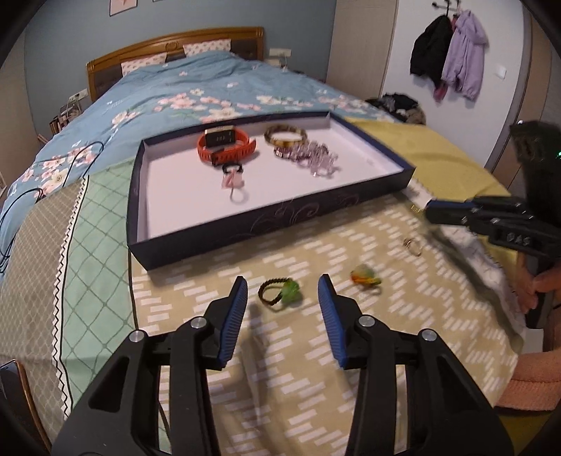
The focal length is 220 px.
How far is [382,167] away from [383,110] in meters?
1.57

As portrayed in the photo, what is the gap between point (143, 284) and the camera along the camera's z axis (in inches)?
5.20

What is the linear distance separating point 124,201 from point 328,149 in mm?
268

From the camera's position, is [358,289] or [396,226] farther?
[396,226]

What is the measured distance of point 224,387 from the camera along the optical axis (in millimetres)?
95

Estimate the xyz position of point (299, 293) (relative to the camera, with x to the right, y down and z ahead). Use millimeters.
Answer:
(11, 46, 143)

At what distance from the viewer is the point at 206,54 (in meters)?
1.32

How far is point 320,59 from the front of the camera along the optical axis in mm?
2020

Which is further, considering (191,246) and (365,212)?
(365,212)

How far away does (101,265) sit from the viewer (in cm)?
13.5

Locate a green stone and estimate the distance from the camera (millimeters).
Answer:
[290,292], 136 millimeters

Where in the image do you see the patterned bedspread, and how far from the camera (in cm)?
(288, 354), 11.3 cm

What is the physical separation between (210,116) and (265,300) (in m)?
0.51

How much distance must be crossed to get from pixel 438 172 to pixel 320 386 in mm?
358

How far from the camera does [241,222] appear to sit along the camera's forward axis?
15.2 centimetres

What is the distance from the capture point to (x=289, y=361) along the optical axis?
11.1 centimetres

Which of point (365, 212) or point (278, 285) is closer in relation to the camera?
point (278, 285)

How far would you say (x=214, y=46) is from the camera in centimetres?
133.2

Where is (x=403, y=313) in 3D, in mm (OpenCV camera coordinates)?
(90, 65, 134)
